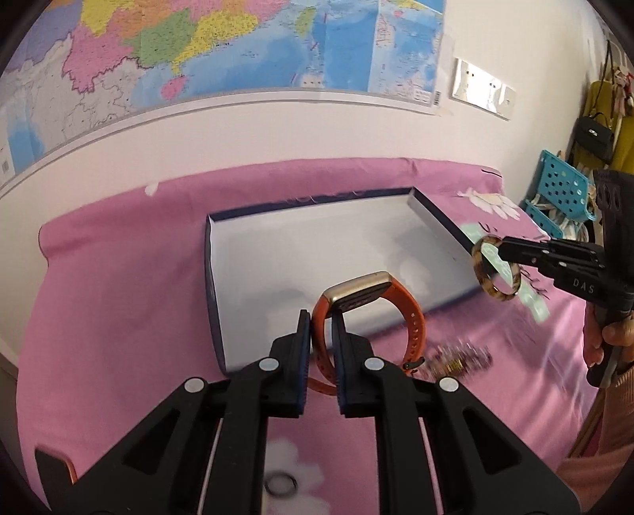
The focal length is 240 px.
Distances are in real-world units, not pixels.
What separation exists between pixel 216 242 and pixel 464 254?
308mm

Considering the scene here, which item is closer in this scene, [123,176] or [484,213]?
[123,176]

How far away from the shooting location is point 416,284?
250 millimetres

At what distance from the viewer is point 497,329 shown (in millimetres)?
210

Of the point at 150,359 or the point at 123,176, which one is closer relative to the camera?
the point at 150,359

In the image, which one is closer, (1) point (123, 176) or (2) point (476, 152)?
(1) point (123, 176)

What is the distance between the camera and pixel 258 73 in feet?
0.805

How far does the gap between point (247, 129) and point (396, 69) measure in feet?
0.823

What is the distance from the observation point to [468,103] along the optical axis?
359mm

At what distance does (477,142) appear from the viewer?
435mm

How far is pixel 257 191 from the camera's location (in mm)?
342

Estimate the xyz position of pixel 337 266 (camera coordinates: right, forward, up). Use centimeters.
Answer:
(1.9, 25.9, -1.2)

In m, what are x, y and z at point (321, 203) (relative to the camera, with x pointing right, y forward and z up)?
(0.004, 0.309, 0.067)

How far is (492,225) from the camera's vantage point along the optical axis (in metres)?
0.353

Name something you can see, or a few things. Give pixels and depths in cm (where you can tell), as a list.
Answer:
- pink flowered cloth [119, 297]: 20.0 cm
- blue perforated crate [559, 186]
- watch [367, 291]: 12.3 cm
- shallow white box [277, 254]: 26.3 cm
- blurred beaded bracelet [460, 357]
- dark ring [281, 484]

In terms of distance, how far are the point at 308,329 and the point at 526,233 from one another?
49.1 cm

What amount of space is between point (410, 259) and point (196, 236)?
265 millimetres

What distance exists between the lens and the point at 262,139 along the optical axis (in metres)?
0.316
